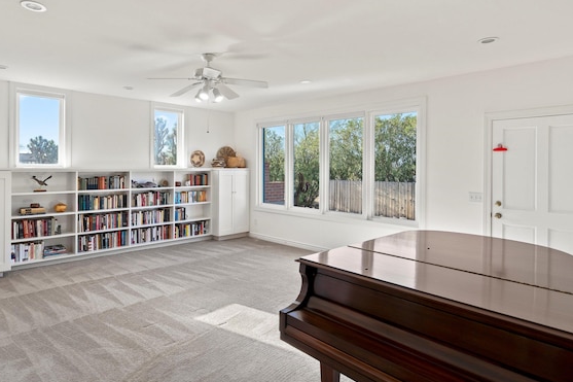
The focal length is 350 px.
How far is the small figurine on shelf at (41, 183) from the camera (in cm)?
506.2
